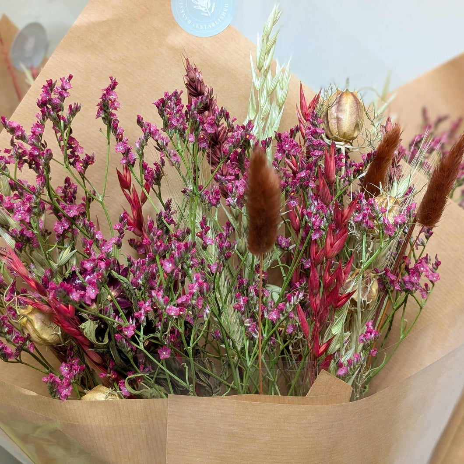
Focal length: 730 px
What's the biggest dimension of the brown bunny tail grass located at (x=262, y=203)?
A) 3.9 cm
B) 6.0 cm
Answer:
A
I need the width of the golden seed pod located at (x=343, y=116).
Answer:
2.0 cm.
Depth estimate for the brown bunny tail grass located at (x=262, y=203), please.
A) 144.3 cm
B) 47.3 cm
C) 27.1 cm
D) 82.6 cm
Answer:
C
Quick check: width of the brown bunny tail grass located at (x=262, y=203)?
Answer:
1.3 cm.
